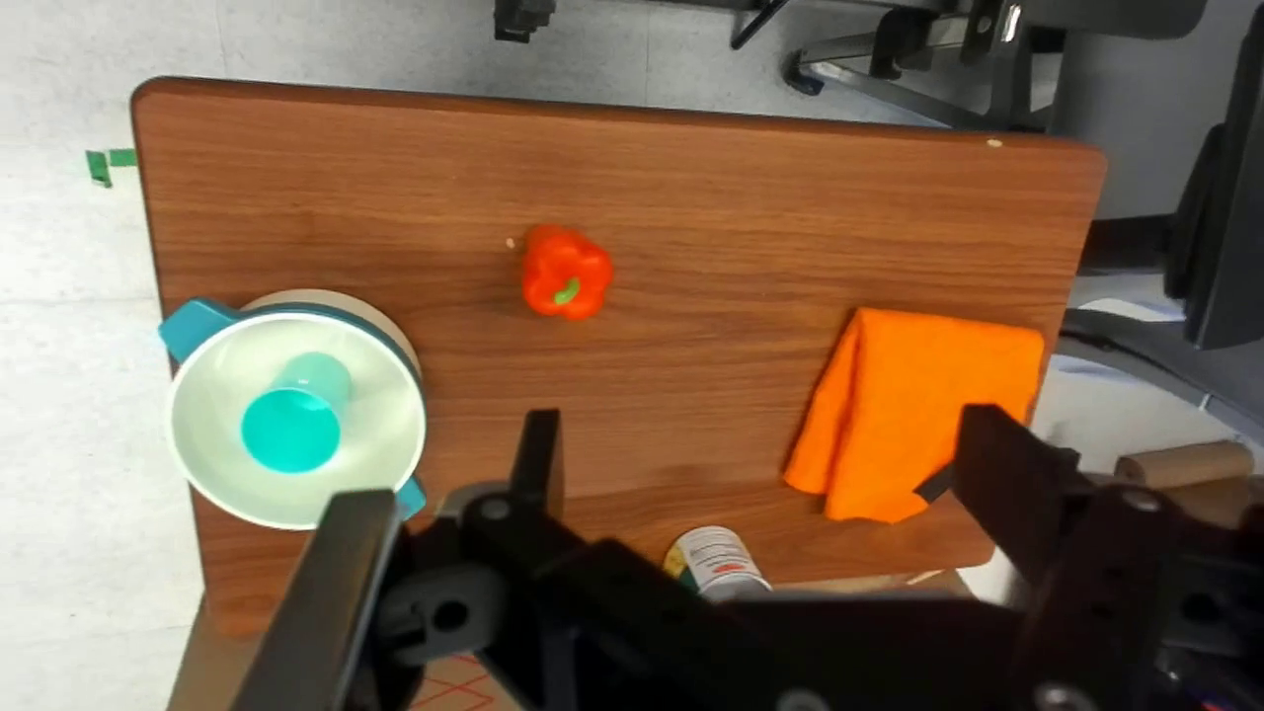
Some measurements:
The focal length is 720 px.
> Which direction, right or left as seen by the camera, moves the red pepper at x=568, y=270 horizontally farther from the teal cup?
right
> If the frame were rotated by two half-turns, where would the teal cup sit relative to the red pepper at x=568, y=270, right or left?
left
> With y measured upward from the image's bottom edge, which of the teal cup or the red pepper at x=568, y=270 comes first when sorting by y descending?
the red pepper
